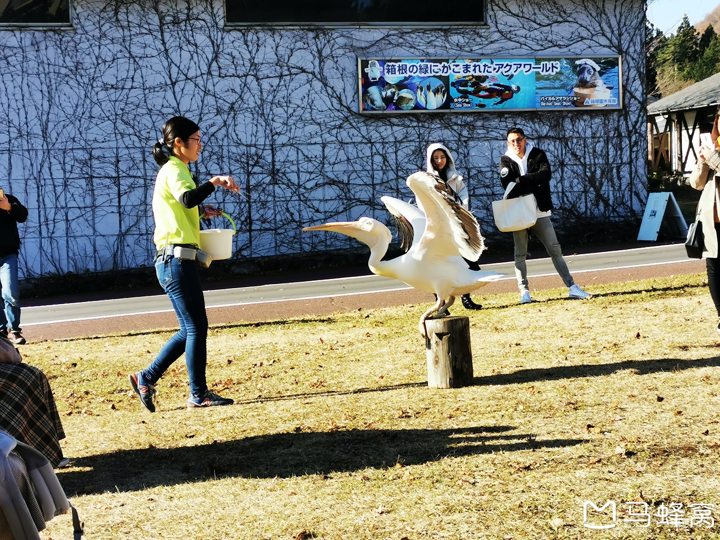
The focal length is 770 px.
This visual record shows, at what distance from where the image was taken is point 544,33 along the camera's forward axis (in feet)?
58.6

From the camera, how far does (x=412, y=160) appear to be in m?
17.3

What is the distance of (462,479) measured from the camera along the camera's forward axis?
4.20 meters

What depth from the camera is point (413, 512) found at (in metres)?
3.82

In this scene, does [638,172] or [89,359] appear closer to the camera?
[89,359]

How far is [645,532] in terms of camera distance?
3449 mm

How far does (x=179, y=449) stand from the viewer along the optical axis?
5121 millimetres

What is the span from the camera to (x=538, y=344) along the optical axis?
749 centimetres

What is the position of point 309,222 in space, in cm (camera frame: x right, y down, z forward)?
(-111, -105, 1702)

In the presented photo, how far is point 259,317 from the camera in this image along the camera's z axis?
411 inches

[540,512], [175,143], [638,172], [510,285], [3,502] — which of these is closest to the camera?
[3,502]

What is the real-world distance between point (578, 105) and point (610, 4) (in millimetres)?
2527

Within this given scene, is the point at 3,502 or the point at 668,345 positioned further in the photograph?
the point at 668,345

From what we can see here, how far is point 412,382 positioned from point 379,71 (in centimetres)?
1176

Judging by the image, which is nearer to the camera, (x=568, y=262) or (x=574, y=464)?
(x=574, y=464)

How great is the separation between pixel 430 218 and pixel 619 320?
3.28m

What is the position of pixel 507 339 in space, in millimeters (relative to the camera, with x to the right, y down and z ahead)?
(1501, 707, 7820)

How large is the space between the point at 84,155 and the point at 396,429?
12956 mm

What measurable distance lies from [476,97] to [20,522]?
1623 centimetres

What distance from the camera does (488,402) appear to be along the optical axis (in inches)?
224

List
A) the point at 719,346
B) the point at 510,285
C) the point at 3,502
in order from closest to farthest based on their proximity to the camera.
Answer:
the point at 3,502 → the point at 719,346 → the point at 510,285

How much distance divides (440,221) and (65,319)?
24.8ft

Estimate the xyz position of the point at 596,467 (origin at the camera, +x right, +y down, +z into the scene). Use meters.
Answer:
(1.30, 1.08, 4.22)
